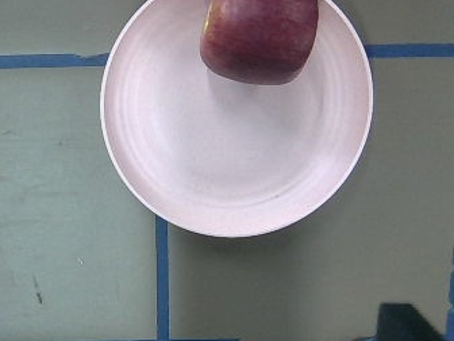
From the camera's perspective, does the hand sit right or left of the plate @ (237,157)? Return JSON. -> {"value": "left"}
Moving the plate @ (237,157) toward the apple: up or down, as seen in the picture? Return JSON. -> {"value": "up"}
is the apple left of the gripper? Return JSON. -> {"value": false}
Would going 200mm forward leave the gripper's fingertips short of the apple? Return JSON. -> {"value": true}
